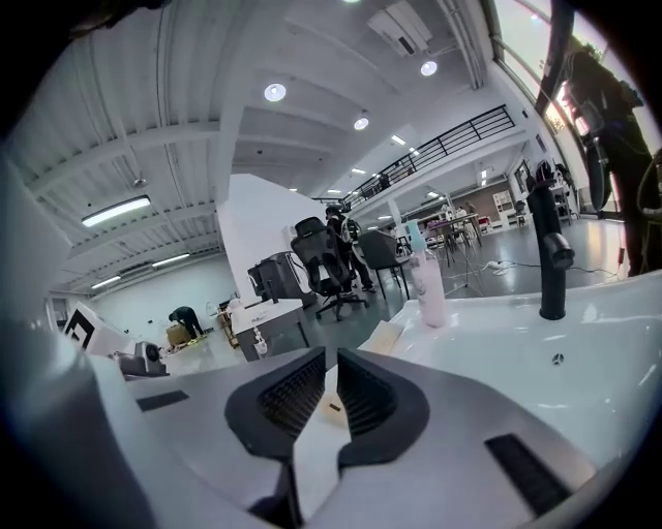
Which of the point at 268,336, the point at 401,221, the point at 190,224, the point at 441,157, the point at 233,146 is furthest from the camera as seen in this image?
the point at 401,221

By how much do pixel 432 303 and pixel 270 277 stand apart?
8.126 ft

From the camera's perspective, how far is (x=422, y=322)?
0.267 m

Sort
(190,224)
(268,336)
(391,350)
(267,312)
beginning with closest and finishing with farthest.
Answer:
(391,350) → (268,336) → (267,312) → (190,224)

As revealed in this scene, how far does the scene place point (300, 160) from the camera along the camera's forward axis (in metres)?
6.127

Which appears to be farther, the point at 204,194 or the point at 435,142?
the point at 435,142

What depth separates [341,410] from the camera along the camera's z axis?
0.471 ft

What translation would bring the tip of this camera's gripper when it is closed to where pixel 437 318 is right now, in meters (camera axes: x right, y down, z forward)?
(0.192, 0.030, 0.128)

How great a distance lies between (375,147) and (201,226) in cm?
673.0

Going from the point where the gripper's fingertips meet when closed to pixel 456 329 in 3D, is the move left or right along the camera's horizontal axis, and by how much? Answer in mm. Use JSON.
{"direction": "right", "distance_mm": 216}

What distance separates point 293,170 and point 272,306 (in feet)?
24.893

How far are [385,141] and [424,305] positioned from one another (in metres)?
7.404

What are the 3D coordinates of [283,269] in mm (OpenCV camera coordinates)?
(-744, -26, 2429)

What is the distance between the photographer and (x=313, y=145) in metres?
5.509

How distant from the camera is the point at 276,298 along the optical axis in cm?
110.7

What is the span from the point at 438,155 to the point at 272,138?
5735 mm

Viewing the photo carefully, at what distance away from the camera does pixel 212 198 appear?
2.440 m

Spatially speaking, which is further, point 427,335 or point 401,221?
point 401,221

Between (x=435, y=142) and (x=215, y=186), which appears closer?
(x=215, y=186)

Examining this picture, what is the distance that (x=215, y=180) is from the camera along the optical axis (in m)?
1.822

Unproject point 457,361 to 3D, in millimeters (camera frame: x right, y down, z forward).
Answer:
(176, 125, 163)

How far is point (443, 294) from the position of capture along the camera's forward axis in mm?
230

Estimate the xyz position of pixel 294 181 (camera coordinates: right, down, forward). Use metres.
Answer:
(-1.836, -4.537, 7.154)

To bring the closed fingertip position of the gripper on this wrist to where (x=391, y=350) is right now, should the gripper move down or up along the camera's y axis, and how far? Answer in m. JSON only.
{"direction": "down", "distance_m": 0.078}

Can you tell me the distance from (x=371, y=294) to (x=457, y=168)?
508.8 cm

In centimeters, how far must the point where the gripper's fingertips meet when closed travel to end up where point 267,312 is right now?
85.8

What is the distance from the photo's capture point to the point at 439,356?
18.3cm
